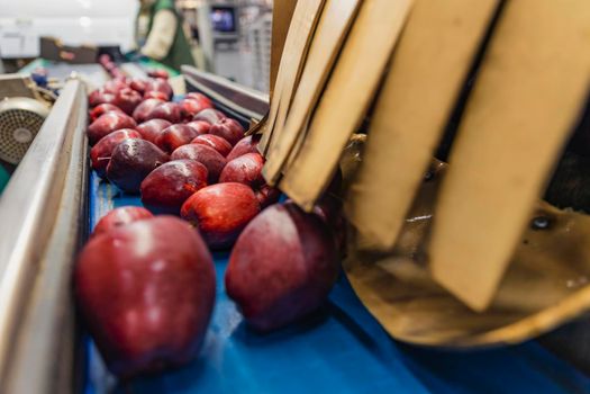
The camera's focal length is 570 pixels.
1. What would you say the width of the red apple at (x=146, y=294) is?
around 7.2 cm
